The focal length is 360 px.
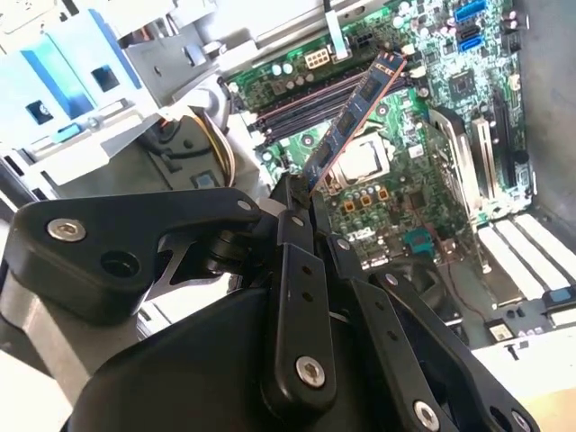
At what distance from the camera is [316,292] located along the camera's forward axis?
85 mm

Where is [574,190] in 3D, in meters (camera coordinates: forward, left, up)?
(0.301, -0.245, 0.021)

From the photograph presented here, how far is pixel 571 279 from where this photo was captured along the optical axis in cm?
29.5

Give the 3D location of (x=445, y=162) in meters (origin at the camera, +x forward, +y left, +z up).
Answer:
(0.303, -0.135, 0.045)

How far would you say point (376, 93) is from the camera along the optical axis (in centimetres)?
14.4

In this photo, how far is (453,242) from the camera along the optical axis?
0.37 metres

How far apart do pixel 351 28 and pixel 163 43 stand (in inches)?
6.24

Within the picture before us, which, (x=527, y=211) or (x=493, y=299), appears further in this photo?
(x=527, y=211)

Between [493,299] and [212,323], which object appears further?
[493,299]

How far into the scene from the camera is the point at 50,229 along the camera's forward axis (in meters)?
0.07

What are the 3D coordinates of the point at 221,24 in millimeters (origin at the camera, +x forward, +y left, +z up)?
(313, 58, 169)

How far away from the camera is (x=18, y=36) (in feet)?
0.57

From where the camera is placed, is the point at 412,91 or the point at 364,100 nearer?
the point at 364,100

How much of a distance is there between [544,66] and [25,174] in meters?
0.38

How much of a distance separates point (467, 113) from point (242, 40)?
0.22m

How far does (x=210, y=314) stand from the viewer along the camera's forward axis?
2.86 inches

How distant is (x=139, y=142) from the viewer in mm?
356

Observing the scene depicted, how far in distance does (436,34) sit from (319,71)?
0.10 m

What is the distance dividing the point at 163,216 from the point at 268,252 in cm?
3.5

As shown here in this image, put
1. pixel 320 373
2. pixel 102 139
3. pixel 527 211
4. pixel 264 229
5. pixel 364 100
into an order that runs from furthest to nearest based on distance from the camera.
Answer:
pixel 527 211 > pixel 102 139 > pixel 364 100 > pixel 264 229 > pixel 320 373

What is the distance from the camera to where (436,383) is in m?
0.09

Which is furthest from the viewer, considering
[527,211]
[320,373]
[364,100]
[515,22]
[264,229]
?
[527,211]

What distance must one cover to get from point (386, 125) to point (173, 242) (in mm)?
291
